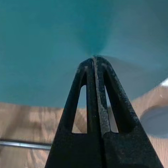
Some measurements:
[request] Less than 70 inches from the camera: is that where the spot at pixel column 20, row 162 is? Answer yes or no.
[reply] Yes
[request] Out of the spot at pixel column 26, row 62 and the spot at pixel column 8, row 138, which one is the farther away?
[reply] The spot at pixel column 8, row 138.
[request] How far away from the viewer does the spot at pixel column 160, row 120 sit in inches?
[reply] Approximately 31.4 inches.
